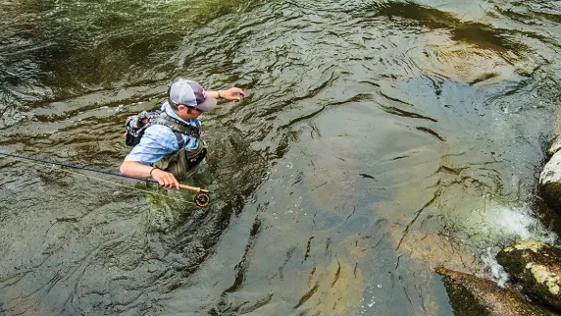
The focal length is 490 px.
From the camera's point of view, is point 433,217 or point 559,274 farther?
point 433,217

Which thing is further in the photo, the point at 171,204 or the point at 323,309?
the point at 171,204

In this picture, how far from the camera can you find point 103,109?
27.4ft

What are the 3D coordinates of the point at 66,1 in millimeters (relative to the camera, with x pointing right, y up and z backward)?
(-4452, 3288, -10829)

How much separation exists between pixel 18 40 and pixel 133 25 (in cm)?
216

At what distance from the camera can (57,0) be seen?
10.9 m

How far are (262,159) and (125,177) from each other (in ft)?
6.36

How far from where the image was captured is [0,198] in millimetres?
7190

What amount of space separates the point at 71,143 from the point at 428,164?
5401mm

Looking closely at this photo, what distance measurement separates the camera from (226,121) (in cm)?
795

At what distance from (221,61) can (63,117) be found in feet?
9.05

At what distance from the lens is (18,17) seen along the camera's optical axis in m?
10.6

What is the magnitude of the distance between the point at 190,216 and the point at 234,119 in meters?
1.95

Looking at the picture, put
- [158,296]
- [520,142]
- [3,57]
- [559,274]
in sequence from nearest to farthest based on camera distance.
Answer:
[559,274] < [158,296] < [520,142] < [3,57]

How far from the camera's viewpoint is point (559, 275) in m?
4.98

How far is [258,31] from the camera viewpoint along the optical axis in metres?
9.66

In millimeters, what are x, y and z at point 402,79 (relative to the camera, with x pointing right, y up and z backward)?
(2150, 1365, -8404)

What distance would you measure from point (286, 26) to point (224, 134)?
10.3ft

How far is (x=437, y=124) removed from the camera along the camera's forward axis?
759cm

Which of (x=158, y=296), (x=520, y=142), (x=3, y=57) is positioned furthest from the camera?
(x=3, y=57)

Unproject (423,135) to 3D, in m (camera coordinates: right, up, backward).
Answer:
(2.23, 0.34, -7.45)

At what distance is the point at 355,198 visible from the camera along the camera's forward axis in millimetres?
6665

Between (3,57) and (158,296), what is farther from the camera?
(3,57)
